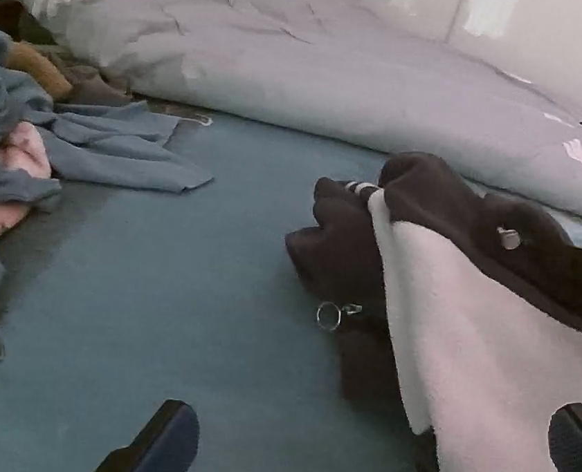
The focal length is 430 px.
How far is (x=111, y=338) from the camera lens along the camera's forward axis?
250 millimetres

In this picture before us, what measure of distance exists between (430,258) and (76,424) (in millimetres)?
210

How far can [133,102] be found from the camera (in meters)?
0.542

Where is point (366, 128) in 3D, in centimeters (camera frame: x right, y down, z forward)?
(9.3, -13.9, 52.8)

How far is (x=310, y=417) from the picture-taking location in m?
0.226

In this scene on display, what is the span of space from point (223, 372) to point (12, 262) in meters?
0.195

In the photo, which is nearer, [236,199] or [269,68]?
[236,199]

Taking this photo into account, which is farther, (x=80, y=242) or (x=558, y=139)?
(x=558, y=139)

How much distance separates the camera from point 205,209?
14.89 inches

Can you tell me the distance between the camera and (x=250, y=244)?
13.72 inches

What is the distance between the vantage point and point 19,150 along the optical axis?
353 millimetres

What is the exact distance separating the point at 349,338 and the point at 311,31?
719mm

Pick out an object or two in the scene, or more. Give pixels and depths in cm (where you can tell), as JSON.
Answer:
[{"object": "folded floral quilt", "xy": [333, 70], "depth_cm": 60.8}, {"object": "dark jacket", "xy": [502, 379]}, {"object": "teal bed sheet", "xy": [195, 346], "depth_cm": 25.7}]

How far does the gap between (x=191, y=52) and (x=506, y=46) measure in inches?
57.14

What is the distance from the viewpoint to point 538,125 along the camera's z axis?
64.9 cm

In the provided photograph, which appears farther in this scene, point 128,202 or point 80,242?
point 128,202

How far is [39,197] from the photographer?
32.8cm

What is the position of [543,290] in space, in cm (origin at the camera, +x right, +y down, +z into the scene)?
(13.8, 2.8, 20.4)
